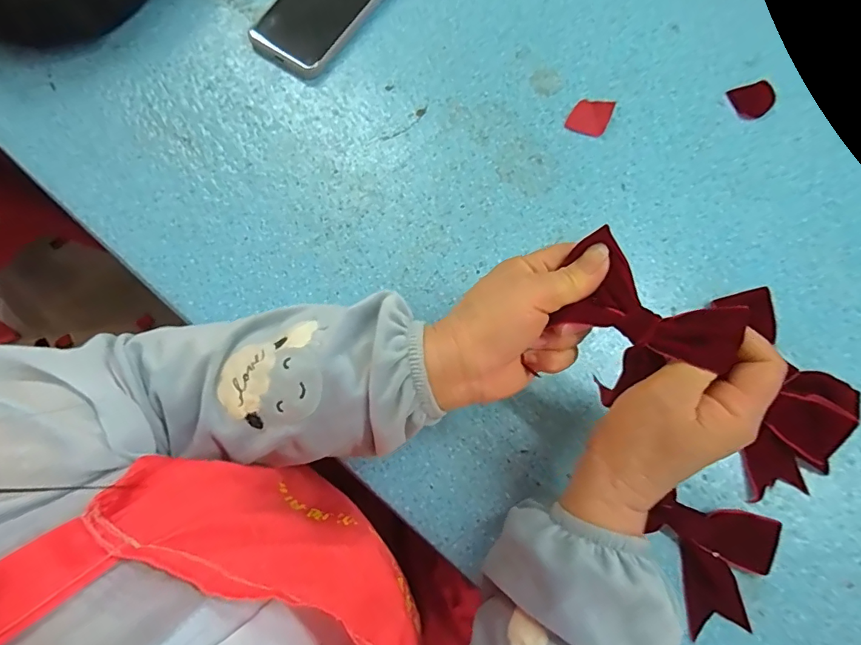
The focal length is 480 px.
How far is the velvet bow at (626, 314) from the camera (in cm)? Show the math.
Edge pixels: (561, 265), (733, 365)
True span: about 11.1 cm
Span in the image = sqrt((733 - 561)^2 + (365 - 265)^2) = 199 px
Depth = focal length * true span / span in the image = 480 * 11.1 / 199 = 26.8 cm
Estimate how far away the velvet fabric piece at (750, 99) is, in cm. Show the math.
Edge pixels: (732, 107), (775, 92)
True span: about 4.1 cm
Span in the image = sqrt((775 - 732)^2 + (107 - 92)^2) = 46 px
Depth = focal length * true span / span in the image = 480 * 4.1 / 46 = 42.8 cm
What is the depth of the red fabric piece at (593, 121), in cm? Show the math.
Edge pixels: (565, 119), (611, 119)
True span: about 4.0 cm
Span in the image = 611 - 565 = 46 px
Depth = focal length * true span / span in the image = 480 * 4.0 / 46 = 41.7 cm
